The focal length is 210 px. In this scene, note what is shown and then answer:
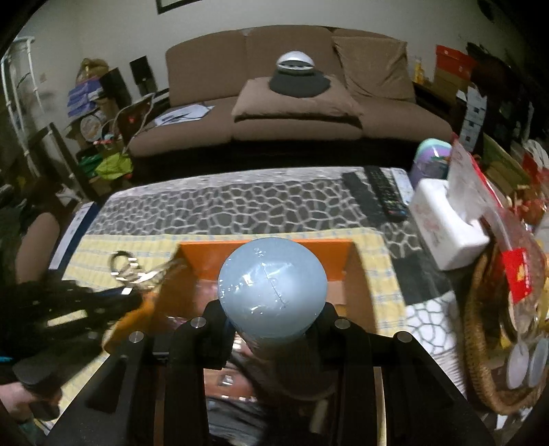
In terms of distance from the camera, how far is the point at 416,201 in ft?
1.10

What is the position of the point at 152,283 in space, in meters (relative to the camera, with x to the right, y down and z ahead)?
(-0.113, 0.053, 0.176)

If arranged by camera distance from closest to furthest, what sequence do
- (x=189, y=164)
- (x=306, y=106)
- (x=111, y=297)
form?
1. (x=111, y=297)
2. (x=306, y=106)
3. (x=189, y=164)

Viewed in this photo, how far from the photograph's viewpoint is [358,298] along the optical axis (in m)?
0.23

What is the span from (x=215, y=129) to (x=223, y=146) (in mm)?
91

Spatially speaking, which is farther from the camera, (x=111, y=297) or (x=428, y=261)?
(x=428, y=261)

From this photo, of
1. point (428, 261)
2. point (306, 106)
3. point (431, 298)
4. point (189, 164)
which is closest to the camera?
point (431, 298)

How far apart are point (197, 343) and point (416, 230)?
0.41 m

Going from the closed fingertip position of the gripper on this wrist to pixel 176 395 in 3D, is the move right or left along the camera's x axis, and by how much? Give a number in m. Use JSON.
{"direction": "left", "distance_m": 0.027}

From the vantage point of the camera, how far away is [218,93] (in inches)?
46.33

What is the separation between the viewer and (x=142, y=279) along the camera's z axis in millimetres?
176

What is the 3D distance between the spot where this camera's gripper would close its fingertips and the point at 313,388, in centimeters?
13.2

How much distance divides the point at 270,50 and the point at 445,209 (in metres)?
1.35

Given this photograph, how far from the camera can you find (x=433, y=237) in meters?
0.29

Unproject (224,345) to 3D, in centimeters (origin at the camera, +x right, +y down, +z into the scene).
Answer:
(-1.8, 4.7, 7.4)

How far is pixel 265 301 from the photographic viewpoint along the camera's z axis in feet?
0.24

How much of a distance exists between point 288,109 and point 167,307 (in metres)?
0.81

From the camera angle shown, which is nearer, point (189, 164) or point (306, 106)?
point (306, 106)

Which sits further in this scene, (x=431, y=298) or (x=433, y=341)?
(x=431, y=298)

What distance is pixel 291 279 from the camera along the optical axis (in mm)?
78

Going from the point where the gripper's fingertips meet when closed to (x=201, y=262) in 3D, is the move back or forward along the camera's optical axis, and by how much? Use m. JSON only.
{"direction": "forward", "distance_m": 0.164}

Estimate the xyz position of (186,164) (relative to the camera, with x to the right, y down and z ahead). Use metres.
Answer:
(-0.431, -0.330, 1.004)

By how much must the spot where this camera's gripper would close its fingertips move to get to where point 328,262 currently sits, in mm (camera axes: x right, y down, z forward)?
(78, 10, 146)

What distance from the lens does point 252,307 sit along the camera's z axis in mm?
74

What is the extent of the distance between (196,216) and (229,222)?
0.08 meters

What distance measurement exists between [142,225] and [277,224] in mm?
318

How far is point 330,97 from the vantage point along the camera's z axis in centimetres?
72.7
